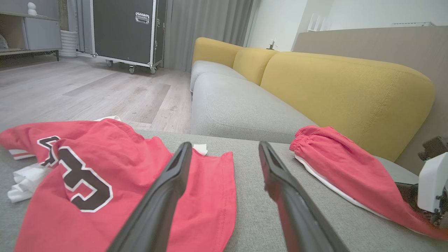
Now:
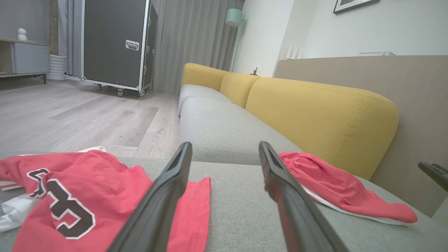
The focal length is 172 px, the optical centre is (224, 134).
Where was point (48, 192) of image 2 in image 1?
[60, 161]
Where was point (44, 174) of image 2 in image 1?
[55, 141]
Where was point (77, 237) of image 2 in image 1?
[93, 210]
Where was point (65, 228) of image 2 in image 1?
[80, 200]
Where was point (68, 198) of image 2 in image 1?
[82, 167]
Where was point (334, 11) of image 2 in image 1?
out of view
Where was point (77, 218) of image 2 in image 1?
[93, 190]
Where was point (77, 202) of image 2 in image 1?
[92, 173]
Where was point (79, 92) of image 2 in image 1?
[92, 68]
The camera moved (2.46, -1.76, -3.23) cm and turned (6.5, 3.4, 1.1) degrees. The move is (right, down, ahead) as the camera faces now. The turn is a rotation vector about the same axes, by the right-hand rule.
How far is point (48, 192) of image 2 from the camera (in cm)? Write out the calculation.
Match in image 1: (60, 161)
Lens distortion: too large to triangulate
Depth ≈ 18.9 cm
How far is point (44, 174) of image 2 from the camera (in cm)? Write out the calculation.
Match in image 1: (55, 141)
Lens distortion: too large to triangulate
Depth ≈ 22.0 cm
